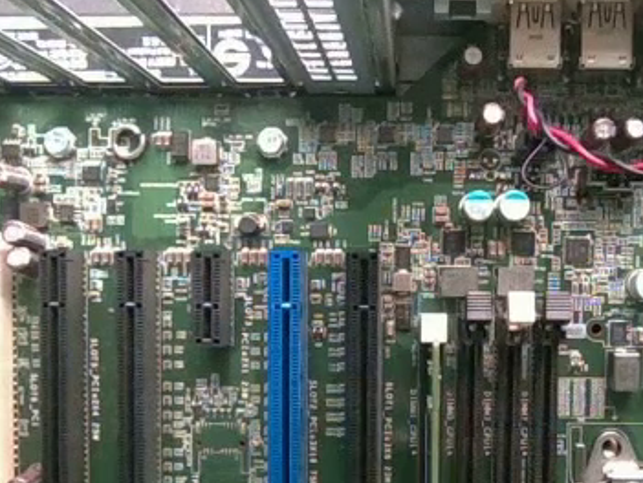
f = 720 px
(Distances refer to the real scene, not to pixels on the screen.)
Can you estimate how far the spot at pixel column 336, row 189 is from the spot at pixel column 348, row 86?
around 27 millimeters

Less than 250 millimeters from the camera: is that where the spot at pixel column 336, row 189 is?
yes

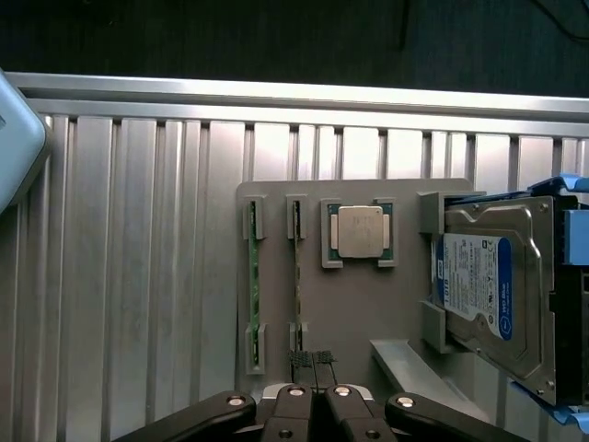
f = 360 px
Can you estimate how far the spot at pixel column 41, row 34 is from the grey tray at column 368, row 314?
around 1411 millimeters

Less than 1600 millimeters from the camera: is that where the spot at pixel column 41, row 34 is?
yes

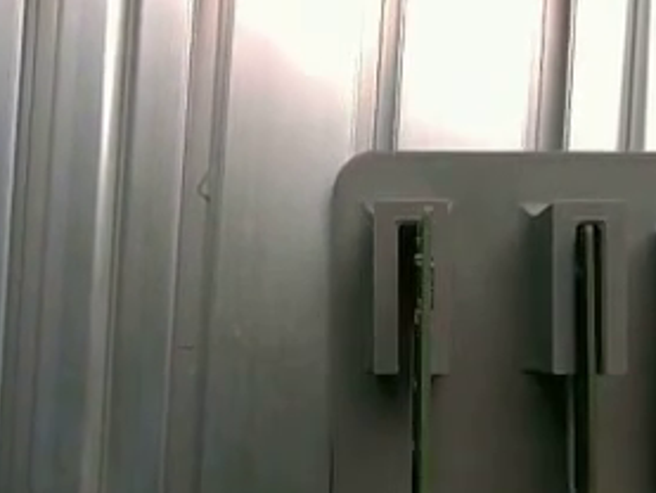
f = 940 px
Can you estimate how far the spot at pixel column 579, row 10 is from the spot at pixel column 46, row 119?
around 128 millimeters

Less than 130 millimeters from the camera: is that where the spot at pixel column 652, row 278 is?
no

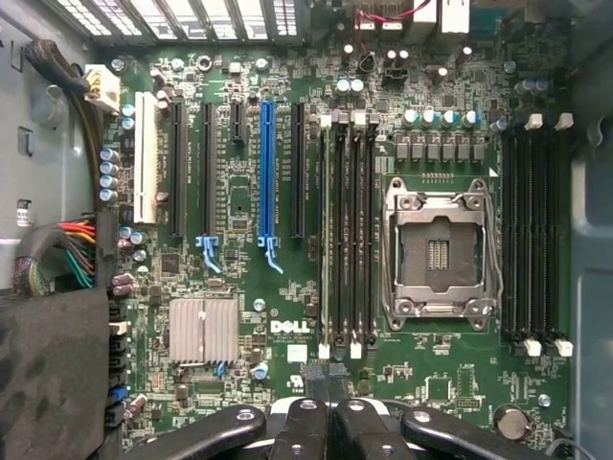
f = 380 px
Can you estimate how far the green motherboard at column 286, row 332 is from the processor socket at column 440, row 251?
around 117 millimeters

Less than 360 millimeters from the camera: is that where the green motherboard at column 286, row 332 is?
yes

